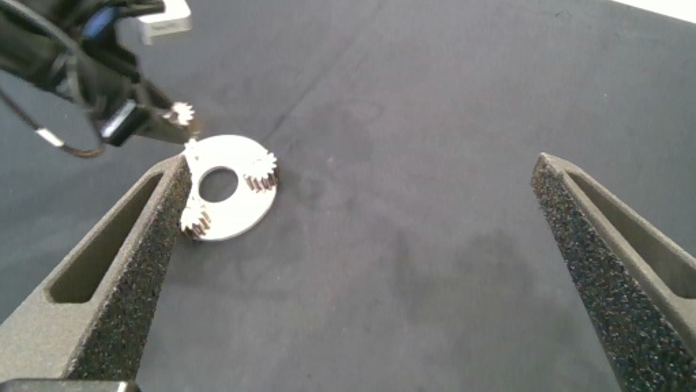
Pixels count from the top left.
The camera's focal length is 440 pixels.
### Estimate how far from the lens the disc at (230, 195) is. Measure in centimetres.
~50.7 cm

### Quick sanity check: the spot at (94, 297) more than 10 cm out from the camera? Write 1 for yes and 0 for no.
0

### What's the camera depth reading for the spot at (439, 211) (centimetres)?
~48.9 cm

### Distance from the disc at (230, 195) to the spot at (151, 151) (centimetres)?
~13.2 cm

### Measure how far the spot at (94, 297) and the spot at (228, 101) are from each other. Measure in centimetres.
~53.7 cm

